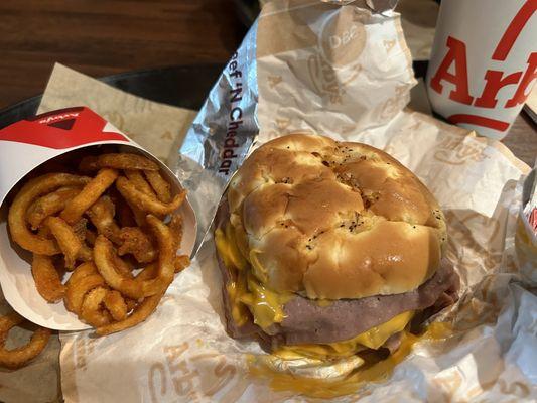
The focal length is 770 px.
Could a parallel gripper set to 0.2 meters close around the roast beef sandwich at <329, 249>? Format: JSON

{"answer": true}

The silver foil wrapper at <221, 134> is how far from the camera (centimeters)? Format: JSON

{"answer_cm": 43}

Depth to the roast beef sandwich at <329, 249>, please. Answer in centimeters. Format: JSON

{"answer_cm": 35}

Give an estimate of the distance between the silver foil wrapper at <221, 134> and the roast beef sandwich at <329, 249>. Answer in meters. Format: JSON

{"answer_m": 0.11}

